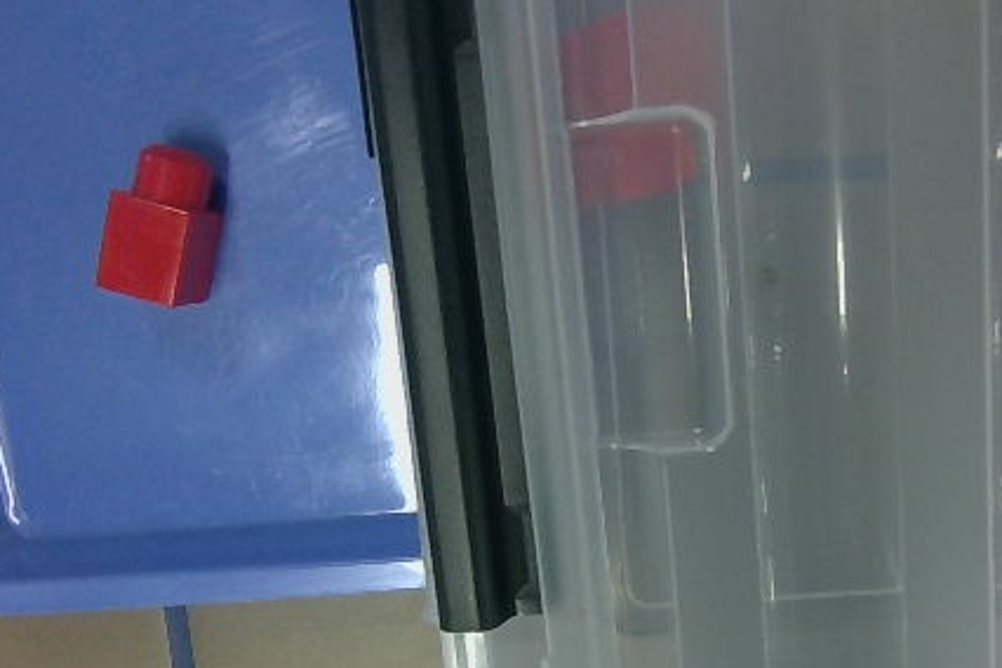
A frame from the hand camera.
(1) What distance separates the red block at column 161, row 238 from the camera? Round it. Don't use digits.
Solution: Forty-one centimetres
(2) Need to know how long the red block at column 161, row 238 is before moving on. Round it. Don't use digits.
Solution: Six centimetres
